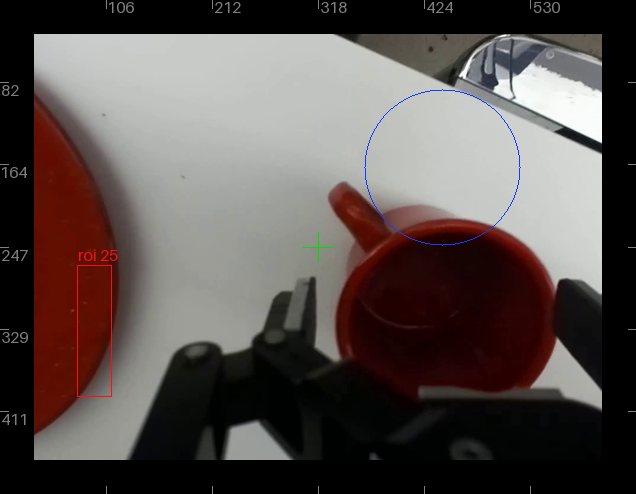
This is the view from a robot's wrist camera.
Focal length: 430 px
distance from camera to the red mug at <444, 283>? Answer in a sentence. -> From where the picture was taken, the red mug at <444, 283> is about 251 millimeters away.
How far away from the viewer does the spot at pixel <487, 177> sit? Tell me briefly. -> The depth of the spot at pixel <487, 177> is 241 millimeters.
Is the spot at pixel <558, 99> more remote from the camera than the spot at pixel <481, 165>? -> Yes
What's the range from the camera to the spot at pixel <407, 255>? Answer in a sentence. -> The image puts the spot at pixel <407, 255> at a depth of 248 millimeters.
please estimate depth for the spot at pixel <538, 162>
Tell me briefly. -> The depth of the spot at pixel <538, 162> is 238 millimeters.
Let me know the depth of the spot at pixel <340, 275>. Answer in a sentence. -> From the viewpoint of this photo, the spot at pixel <340, 275> is 259 millimeters away.
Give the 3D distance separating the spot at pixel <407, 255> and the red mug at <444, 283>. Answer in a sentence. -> Going straight from the spot at pixel <407, 255> to the red mug at <444, 283> covers 28 millimeters.
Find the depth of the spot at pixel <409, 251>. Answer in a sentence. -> In this image, the depth of the spot at pixel <409, 251> is roughly 247 millimeters.
